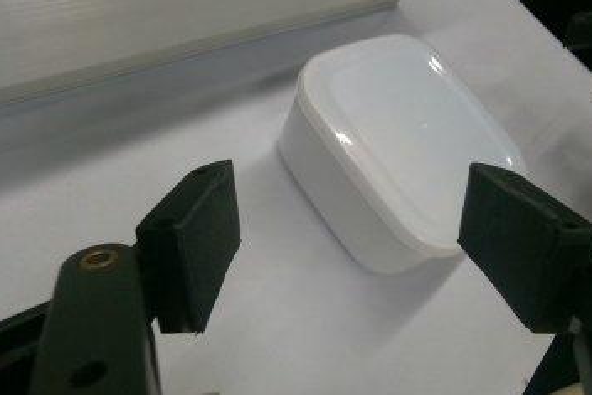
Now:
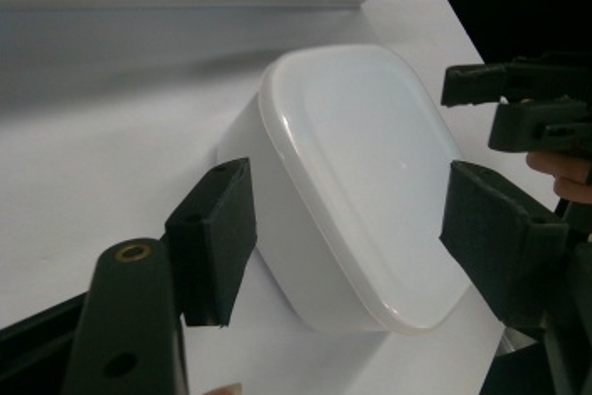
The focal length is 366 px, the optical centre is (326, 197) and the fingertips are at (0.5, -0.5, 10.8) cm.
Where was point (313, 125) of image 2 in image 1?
[341, 106]
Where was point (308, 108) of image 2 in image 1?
[336, 94]
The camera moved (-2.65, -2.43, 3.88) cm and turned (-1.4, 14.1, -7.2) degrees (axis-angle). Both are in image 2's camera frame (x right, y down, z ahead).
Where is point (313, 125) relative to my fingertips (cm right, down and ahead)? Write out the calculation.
In image 1: (341, 106)
Lens distortion: small
Corrected for the turn = (341, 106) rotated by (1.4, -14.1, 7.2) degrees = (262, 92)
Parallax in x = 262 - 313 = -51 px
Pixels from centre = 262 - 326 = -64 px
Depth = (focal length · move right - pixels from centre · move ahead) / parallax = (366 · (-2.65) - (-64) · 3.88) / (-51) = (-969.9 - (-248.32)) / (-51) = -721.58 / (-51) = 14.1 cm
Right of the camera = (x - centre x) · depth / focal length = (313 - 326) · 14.1 / 366 = -0.5 cm
Down from the camera = (y - centre y) · depth / focal length = (125 - 197) · 14.1 / 366 = -2.8 cm
From the fingertips = (right, down, depth) - fingertips = (-0.5, -2.8, 14.1) - (0.5, -0.5, 10.8) = (-1.0, -2.3, 3.3) cm
Is that point where the fingertips would close? no
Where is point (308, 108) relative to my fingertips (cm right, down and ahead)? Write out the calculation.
In image 1: (336, 94)
Lens distortion: small
Corrected for the turn = (336, 94) rotated by (1.4, -14.1, 7.2) degrees = (259, 78)
Parallax in x = 259 - 308 = -49 px
Pixels from centre = 259 - 326 = -67 px
Depth = (focal length · move right - pixels from centre · move ahead) / parallax = (366 · (-2.65) - (-67) · 3.88) / (-49) = (-969.9 - (-259.96)) / (-49) = -709.94 / (-49) = 14.5 cm
Right of the camera = (x - centre x) · depth / focal length = (308 - 326) · 14.5 / 366 = -0.7 cm
Down from the camera = (y - centre y) · depth / focal length = (108 - 197) · 14.5 / 366 = -3.5 cm
From the fingertips = (right, down, depth) - fingertips = (-0.7, -3.5, 14.5) - (0.5, -0.5, 10.8) = (-1.2, -3.0, 3.7) cm
Is that point where the fingertips would close? no
